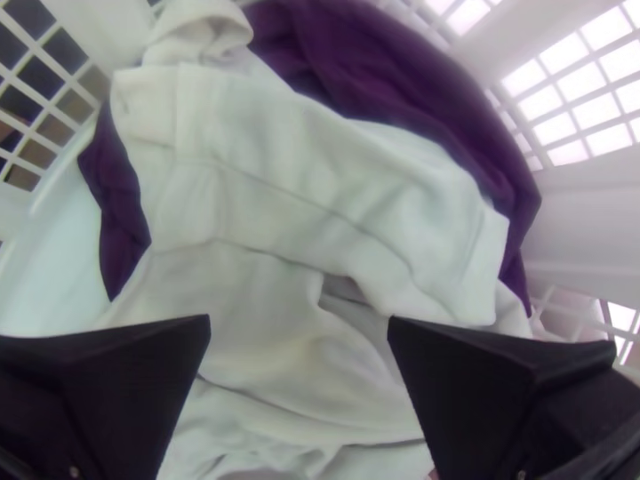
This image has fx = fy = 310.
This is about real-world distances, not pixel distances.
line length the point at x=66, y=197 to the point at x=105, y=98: 76 millimetres.
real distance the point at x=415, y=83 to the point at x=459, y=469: 211 millimetres.
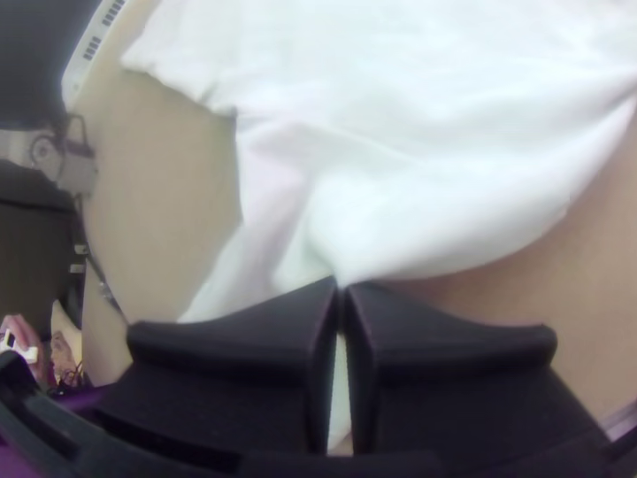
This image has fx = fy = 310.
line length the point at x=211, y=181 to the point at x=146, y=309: 161 millimetres.
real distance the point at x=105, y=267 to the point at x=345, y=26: 388 millimetres.
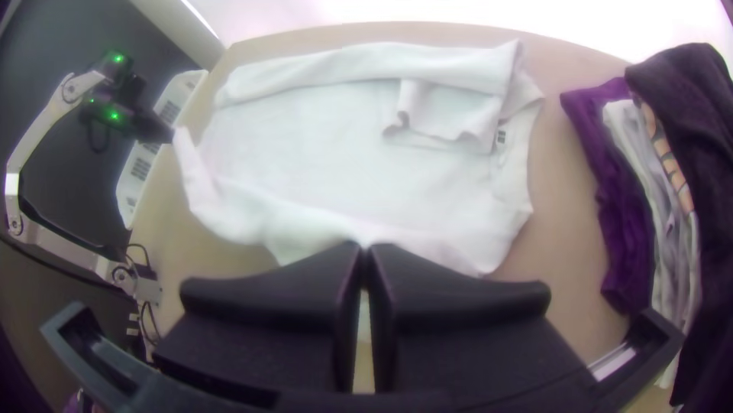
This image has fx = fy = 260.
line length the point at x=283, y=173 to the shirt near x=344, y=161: 95 millimetres.
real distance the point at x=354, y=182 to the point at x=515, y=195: 183 millimetres.
